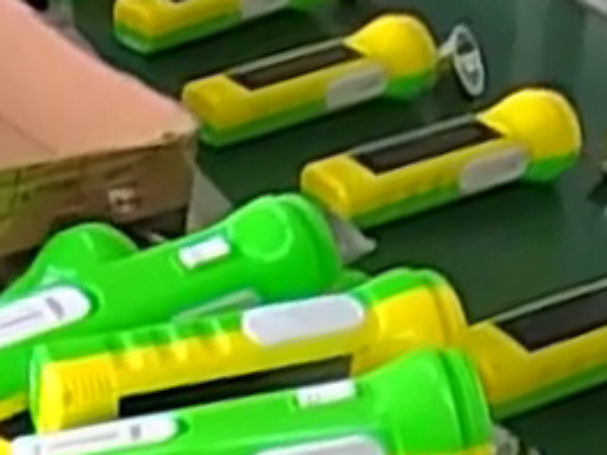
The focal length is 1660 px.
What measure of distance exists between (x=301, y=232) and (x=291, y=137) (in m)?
0.254

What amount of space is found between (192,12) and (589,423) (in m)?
0.362

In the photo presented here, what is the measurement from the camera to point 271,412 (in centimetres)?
54.8

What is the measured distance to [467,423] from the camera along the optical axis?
0.535 m

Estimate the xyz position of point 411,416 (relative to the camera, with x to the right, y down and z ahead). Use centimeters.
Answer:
(3.5, 6.1, 53.5)

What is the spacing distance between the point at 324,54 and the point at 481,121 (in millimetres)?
98

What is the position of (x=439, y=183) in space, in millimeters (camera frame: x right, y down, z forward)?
(64, -21, 798)

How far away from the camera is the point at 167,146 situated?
70.8 cm

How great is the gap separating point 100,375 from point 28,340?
0.037 metres

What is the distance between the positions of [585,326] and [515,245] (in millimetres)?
149

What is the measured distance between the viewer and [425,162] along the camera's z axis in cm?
79.1

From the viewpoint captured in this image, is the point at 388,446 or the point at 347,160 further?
the point at 347,160

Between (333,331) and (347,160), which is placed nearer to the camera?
(333,331)

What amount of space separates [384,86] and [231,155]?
3.49 inches

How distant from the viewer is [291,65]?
0.858 metres

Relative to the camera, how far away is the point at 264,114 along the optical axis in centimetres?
85.5

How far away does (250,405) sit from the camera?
554 millimetres

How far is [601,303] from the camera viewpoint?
71.2 centimetres

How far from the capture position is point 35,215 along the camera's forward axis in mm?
683

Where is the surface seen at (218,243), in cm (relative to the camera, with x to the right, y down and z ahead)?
(-3.2, 0.6, 61.4)
